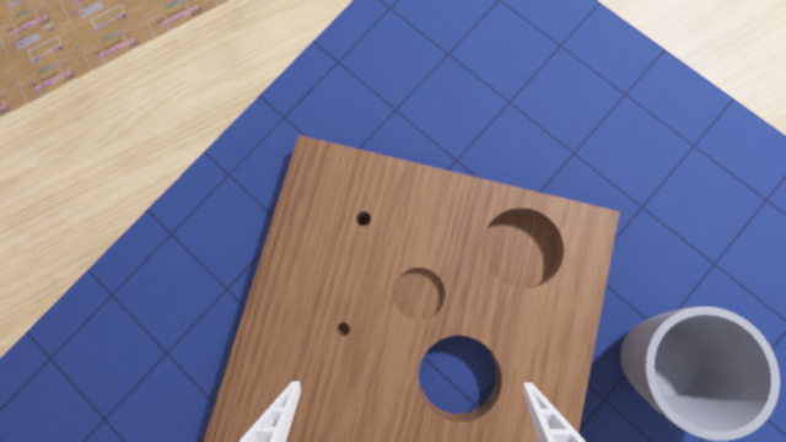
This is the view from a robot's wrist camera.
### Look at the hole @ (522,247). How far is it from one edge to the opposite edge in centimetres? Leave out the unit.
4.0

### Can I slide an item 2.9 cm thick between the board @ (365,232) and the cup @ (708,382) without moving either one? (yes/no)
no

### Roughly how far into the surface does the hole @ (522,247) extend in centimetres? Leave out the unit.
1.2

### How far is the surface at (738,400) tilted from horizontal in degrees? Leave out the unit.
82

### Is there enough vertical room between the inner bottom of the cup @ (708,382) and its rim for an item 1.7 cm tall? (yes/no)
yes

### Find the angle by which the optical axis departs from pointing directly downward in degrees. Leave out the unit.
10

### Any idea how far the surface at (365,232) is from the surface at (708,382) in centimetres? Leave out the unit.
17.6

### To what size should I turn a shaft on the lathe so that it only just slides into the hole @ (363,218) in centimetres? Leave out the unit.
0.8

